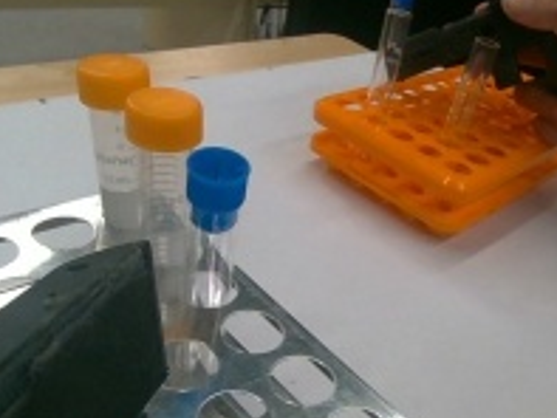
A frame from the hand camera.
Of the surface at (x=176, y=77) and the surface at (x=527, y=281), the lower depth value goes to the surface at (x=527, y=281).
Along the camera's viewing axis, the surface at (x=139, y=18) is 1790 millimeters out.
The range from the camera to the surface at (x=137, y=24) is 1798 millimeters.
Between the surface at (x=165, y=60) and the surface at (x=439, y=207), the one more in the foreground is the surface at (x=439, y=207).
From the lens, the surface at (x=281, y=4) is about 1842 millimeters away.
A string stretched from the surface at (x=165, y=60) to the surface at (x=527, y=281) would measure 399 millimeters.
